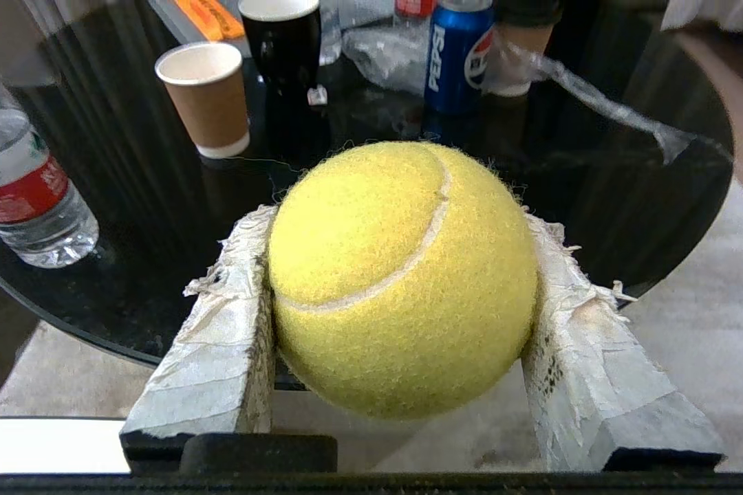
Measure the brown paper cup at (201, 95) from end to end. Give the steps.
True size ≈ 11.5 cm
Edge pixels: (196, 42), (207, 157)
Size in pixels = √((207 − 196)² + (157 − 42)²) = 116 px
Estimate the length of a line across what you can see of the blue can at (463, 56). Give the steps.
True size ≈ 6.2 cm
Edge pixels: (428, 53), (487, 58)
Size in pixels = √((487 − 428)² + (58 − 53)²) = 59 px
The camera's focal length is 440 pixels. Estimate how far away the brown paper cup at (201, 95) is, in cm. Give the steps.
Depth = focal length × true size ÷ size in pixels = 440 × 11.5 ÷ 116 = 43.6 cm
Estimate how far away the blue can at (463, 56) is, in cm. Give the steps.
Depth = focal length × true size ÷ size in pixels = 440 × 6.2 ÷ 59 = 46.2 cm
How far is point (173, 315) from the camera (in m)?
0.352
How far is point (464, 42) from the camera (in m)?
0.448
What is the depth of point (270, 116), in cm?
52.4
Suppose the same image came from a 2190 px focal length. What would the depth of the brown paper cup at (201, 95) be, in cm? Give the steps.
Depth = focal length × true size ÷ size in pixels = 2190 × 11.5 ÷ 116 = 217.1 cm
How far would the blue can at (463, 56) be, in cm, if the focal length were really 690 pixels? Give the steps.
Depth = focal length × true size ÷ size in pixels = 690 × 6.2 ÷ 59 = 72.5 cm
